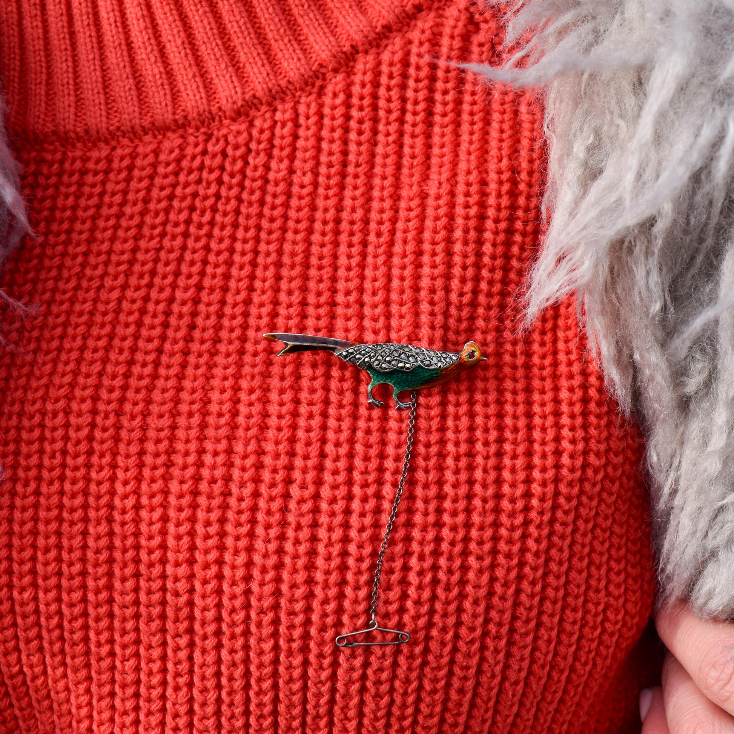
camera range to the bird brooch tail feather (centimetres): 25.1
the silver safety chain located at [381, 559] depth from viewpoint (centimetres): 25.1
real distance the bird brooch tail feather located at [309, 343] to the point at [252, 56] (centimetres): 8.1
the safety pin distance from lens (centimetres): 25.2
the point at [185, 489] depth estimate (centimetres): 25.4
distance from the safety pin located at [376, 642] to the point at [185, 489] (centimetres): 6.1
